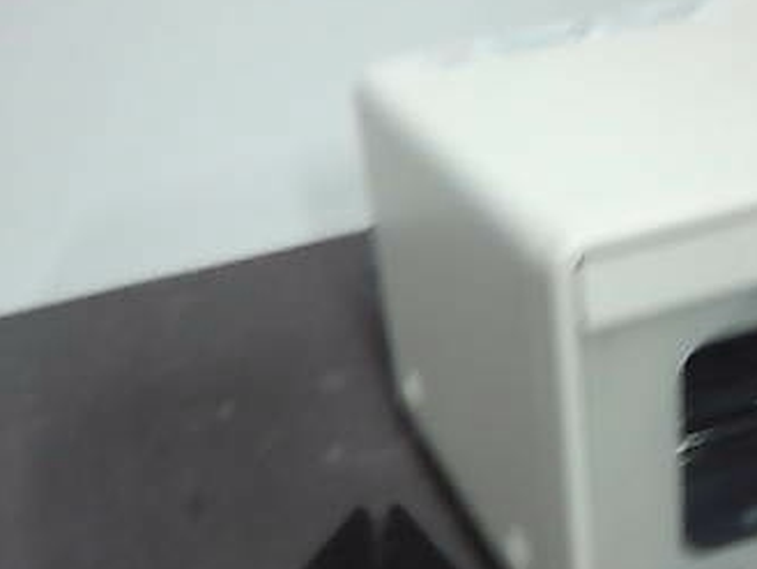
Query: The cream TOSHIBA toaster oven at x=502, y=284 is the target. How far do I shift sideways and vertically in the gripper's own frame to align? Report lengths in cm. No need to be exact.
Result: Right: 4 cm, down: 4 cm
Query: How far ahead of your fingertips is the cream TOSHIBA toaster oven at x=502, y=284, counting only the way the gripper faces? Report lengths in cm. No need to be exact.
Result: 20 cm
